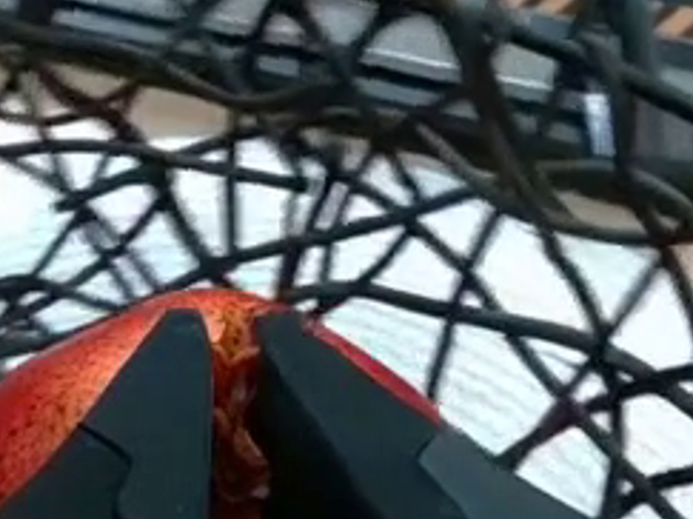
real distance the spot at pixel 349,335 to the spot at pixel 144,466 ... 145mm
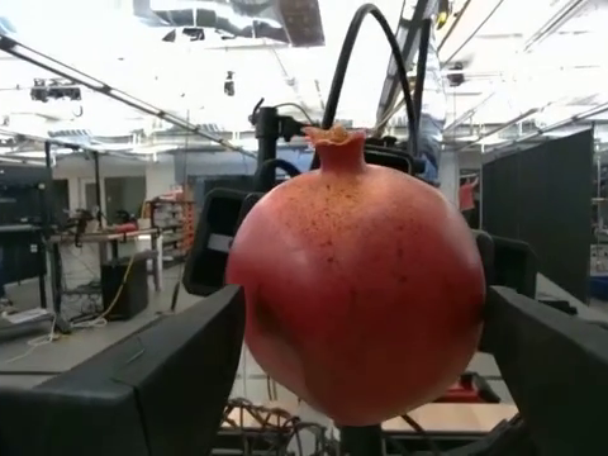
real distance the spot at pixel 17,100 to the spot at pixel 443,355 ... 5656mm
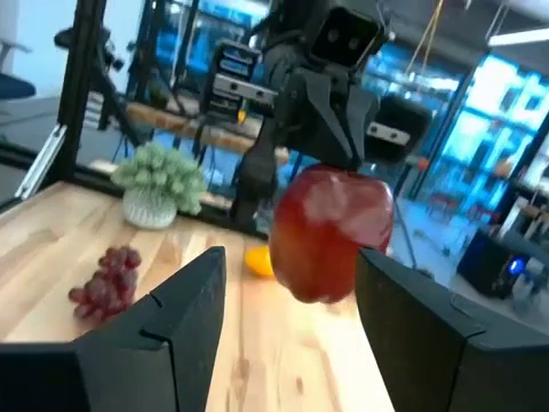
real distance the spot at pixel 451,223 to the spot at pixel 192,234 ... 4792mm
